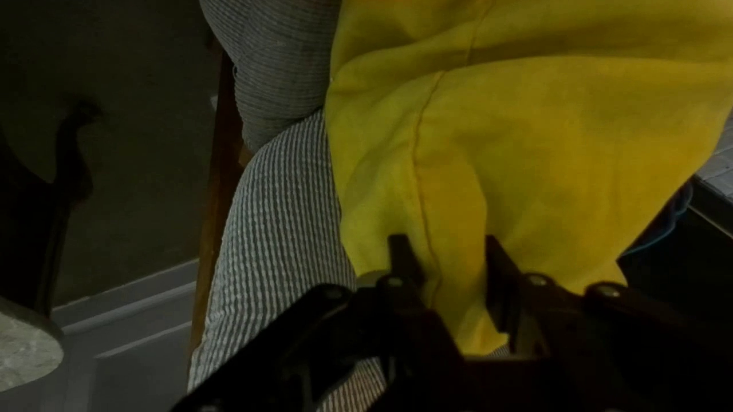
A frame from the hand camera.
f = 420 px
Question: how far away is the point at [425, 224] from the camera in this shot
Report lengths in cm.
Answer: approx. 14.1 cm

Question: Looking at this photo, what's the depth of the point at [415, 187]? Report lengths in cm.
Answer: approx. 14.2 cm

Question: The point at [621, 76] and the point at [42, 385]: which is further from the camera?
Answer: the point at [42, 385]

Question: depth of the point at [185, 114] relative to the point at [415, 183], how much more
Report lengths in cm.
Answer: approx. 73.5 cm

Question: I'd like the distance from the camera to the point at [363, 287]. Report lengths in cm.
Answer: approx. 13.5 cm

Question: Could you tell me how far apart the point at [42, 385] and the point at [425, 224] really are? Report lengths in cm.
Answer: approx. 131.3 cm

